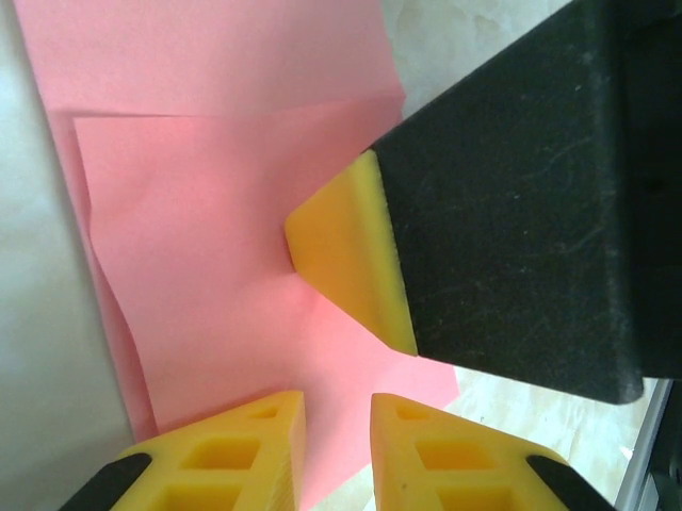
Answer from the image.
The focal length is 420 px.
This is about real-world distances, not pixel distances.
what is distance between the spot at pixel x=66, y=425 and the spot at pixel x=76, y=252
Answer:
about 30 millimeters
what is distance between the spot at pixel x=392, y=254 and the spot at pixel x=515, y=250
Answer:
about 17 millimeters
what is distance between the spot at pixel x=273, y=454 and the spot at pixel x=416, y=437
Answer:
about 24 millimeters
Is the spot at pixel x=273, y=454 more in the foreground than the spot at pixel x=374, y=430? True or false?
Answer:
true
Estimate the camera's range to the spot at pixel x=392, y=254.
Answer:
about 62 millimeters
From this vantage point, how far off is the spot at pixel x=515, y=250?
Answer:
about 54 millimeters
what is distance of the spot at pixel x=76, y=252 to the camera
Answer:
about 74 millimeters
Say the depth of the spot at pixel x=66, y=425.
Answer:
about 72 millimeters
